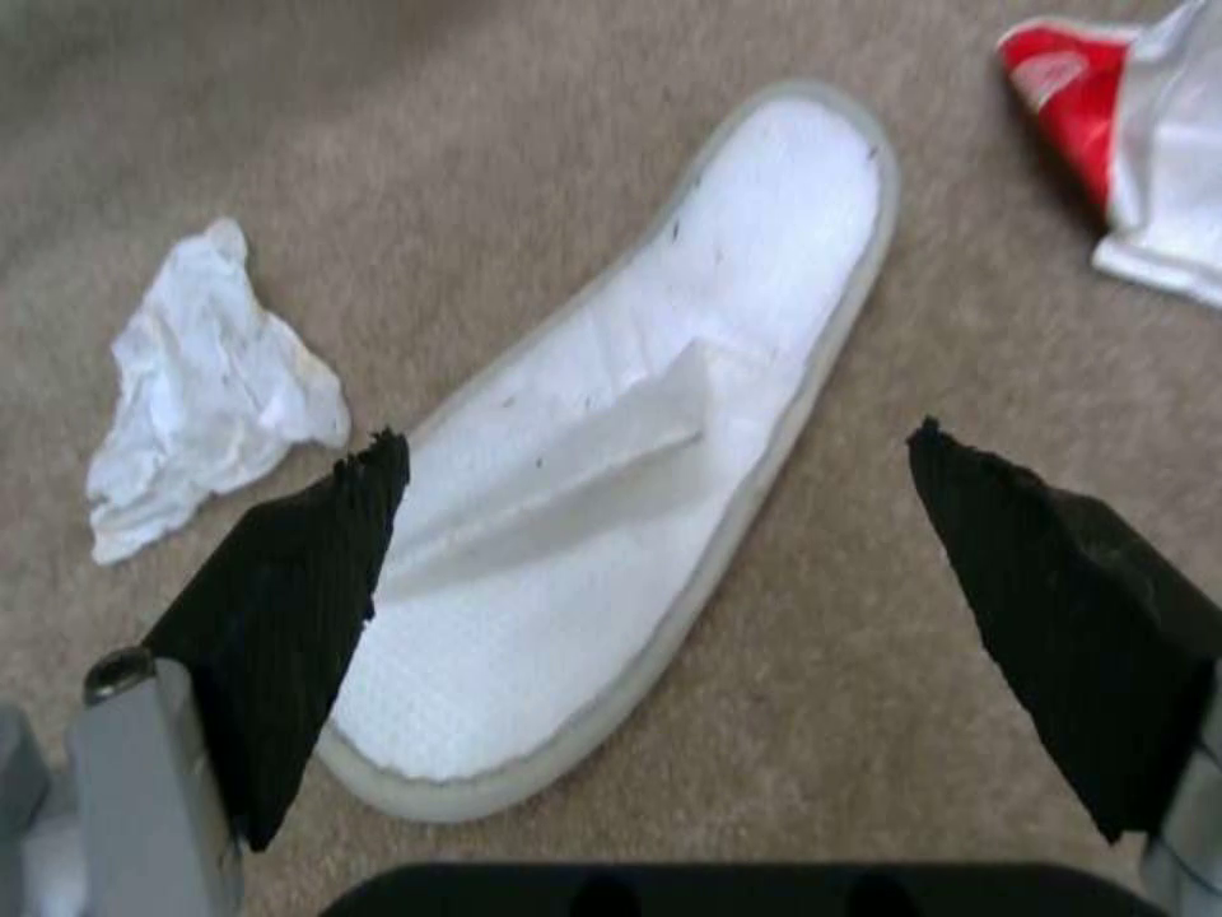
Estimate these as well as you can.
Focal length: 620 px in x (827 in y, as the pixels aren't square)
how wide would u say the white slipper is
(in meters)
0.106 m or so.
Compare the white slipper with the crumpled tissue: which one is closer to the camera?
Closer: the white slipper
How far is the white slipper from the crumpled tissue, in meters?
About 0.174 m.
